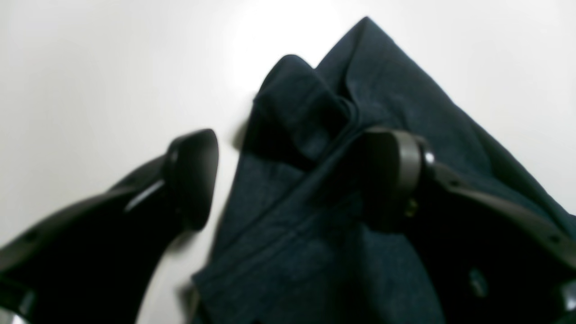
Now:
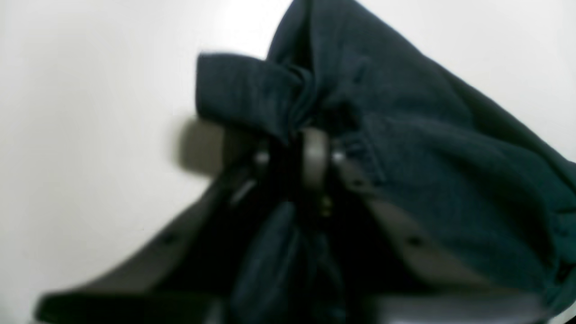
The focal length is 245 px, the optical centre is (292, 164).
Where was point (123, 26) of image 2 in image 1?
[171, 113]
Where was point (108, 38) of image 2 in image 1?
[159, 123]
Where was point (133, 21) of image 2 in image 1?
[179, 109]
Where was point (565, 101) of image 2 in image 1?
[550, 163]
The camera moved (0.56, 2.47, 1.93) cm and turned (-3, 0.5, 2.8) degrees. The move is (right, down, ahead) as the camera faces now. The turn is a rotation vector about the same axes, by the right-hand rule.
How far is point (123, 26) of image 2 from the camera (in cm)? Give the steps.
Match in image 1: (171, 113)
Lens distortion: small
Corrected for the turn = (171, 113) rotated by (3, -0.5, -2.8) degrees = (164, 105)
Disparity in y = 105 − 26 = 79 px
Pixels from centre = 105 − 164 = -59 px
Depth = (focal length × move down − pixels from centre × move ahead) / disparity = (245 × 2.47 − (-59) × 1.93) / 79 = (605.15 − (-113.87)) / 79 = 719.02 / 79 = 9.1 cm
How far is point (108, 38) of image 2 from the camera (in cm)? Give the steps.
Match in image 1: (159, 123)
Lens distortion: small
Corrected for the turn = (159, 123) rotated by (3, -0.5, -2.8) degrees = (153, 116)
Disparity in y = 116 − 38 = 78 px
Pixels from centre = 116 − 164 = -48 px
Depth = (focal length × move down − pixels from centre × move ahead) / disparity = (245 × 2.47 − (-48) × 1.93) / 78 = (605.15 − (-92.64)) / 78 = 697.79 / 78 = 8.9 cm
